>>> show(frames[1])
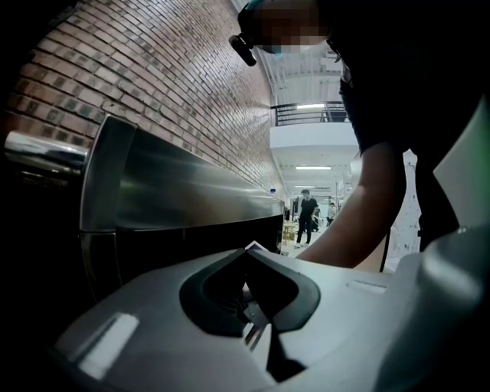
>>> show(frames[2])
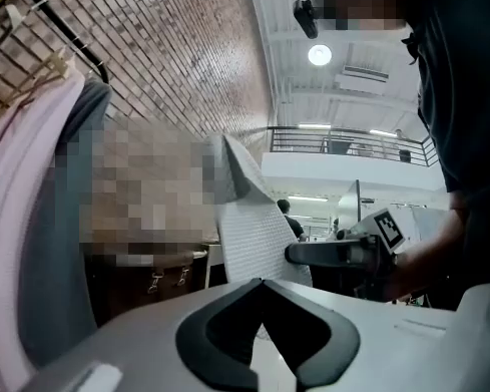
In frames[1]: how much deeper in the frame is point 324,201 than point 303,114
Point 324,201 is farther from the camera than point 303,114 by 1.89 meters.

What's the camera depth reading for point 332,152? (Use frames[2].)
Point 332,152 lies at roughly 3.16 meters from the camera.

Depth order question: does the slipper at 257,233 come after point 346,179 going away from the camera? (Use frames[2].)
No.

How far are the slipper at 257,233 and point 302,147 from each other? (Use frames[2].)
Straight-line distance, the slipper at 257,233 to point 302,147: 3.82 meters.

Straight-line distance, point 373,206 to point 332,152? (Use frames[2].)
As the crow flies, point 373,206 to point 332,152 is 1.72 meters.

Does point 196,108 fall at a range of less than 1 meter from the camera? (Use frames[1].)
Yes.

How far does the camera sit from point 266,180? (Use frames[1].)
The estimated depth of point 266,180 from the camera is 2.47 meters.

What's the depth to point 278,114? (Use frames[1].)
The distance between the camera and point 278,114 comes out to 2.86 meters.

